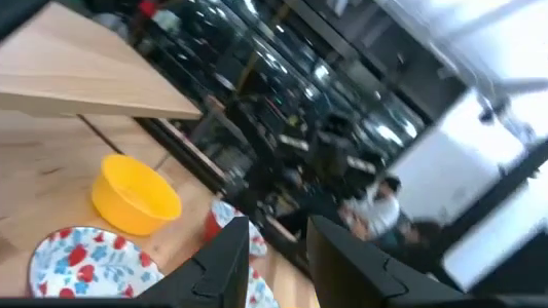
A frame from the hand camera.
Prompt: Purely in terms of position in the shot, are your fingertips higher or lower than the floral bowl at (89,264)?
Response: higher

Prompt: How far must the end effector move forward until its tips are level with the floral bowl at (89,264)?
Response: 148 mm

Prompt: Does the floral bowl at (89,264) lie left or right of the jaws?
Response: left

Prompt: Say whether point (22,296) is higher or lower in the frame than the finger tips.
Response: lower

